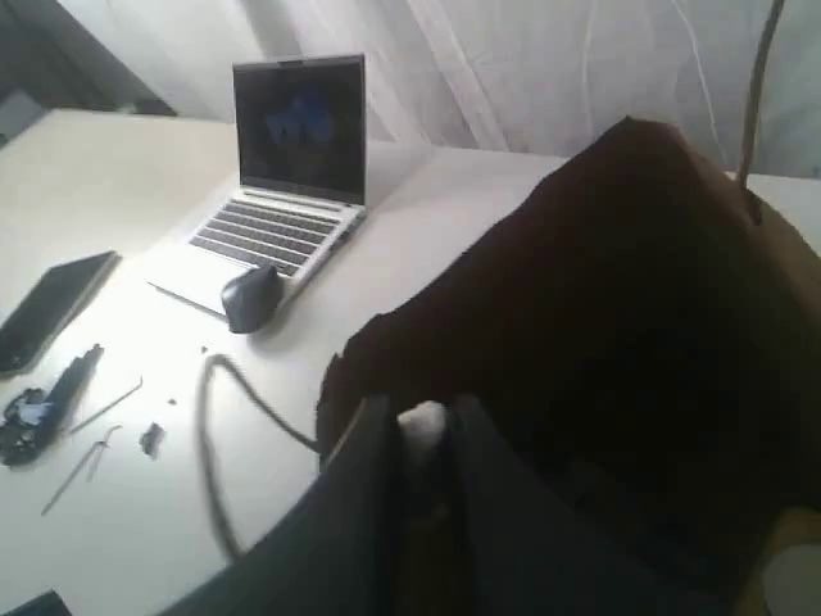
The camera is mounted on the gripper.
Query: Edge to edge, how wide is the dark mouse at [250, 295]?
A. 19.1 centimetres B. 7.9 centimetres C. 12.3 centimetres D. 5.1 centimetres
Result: B
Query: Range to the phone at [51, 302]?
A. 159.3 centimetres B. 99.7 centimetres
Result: B
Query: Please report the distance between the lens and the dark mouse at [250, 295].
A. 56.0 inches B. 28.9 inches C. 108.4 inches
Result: B
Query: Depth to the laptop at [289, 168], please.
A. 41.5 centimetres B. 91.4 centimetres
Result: B
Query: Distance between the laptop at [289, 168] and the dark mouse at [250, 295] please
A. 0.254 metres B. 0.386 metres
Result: A
